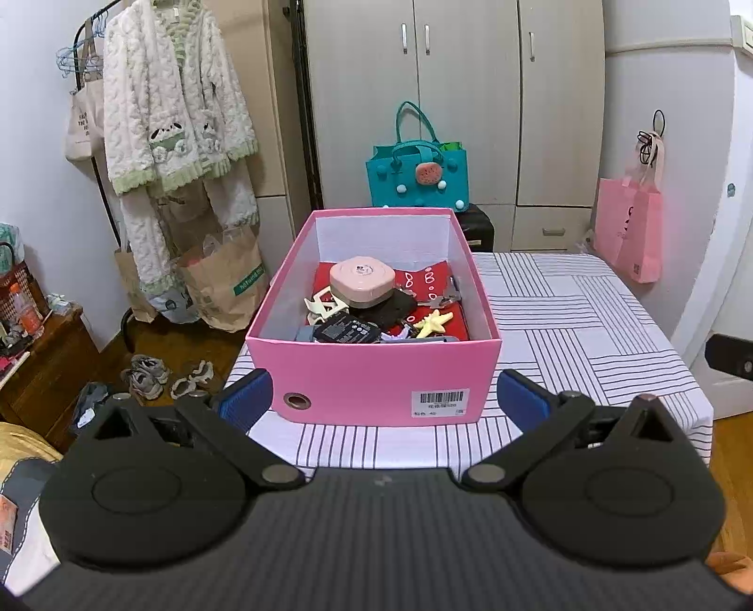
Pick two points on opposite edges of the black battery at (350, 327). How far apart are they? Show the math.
Real span ≈ 7.6 cm
Opposite edges: (314, 326), (379, 328)
Apparent span = √((379 − 314)² + (328 − 326)²) = 65 px
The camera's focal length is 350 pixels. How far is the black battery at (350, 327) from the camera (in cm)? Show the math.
Distance = focal length × real span / apparent span = 350 × 7.6 / 65 = 40.9 cm
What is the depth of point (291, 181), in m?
1.352
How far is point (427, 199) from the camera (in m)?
1.052
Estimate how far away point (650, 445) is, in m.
0.055
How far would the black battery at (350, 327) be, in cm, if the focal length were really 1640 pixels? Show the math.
Distance = focal length × real span / apparent span = 1640 × 7.6 / 65 = 191.8 cm
